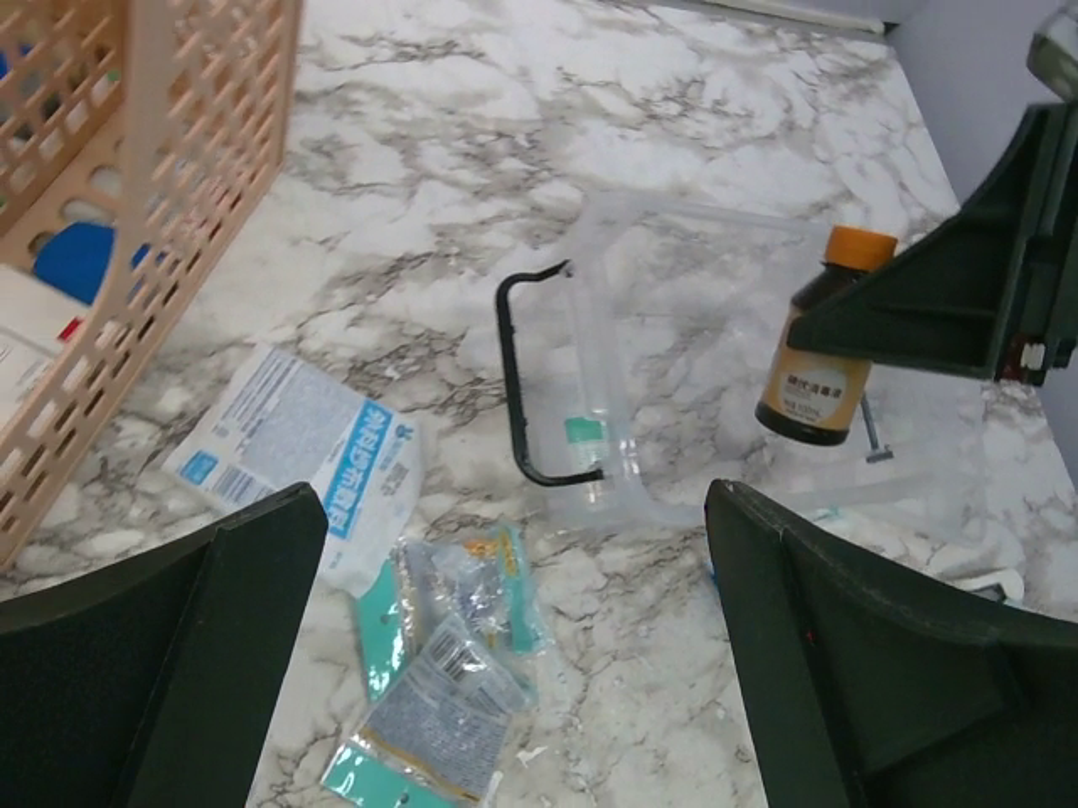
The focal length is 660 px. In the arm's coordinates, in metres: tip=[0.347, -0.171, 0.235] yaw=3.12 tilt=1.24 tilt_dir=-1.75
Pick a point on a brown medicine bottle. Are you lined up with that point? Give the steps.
Brown medicine bottle: pixel (811, 399)
Where the gripper would land, going straight down: (353, 573)
Gap right in the image ≈ 0.177 m
Gap up in the image ≈ 0.073 m
Image right, in the arm's axes = (cos(yaw), sin(yaw)) = (cos(3.12), sin(3.12)) = (-1.000, 0.022)
Image up, in the arm's axes = (-sin(yaw), cos(yaw)) = (-0.022, -1.000)
Move = gap right × image right + gap up × image up = 0.177 × (-1.000, 0.022) + 0.073 × (-0.022, -1.000) = (-0.179, -0.069) m
New position = tip + move = (0.347, -0.171) + (-0.179, -0.069) = (0.168, -0.240) m
Distance to move = √((-0.179)² + (-0.069)²) = 0.192 m
Lined up (within 0.02 m)? 0.192 ≥ 0.02, so no
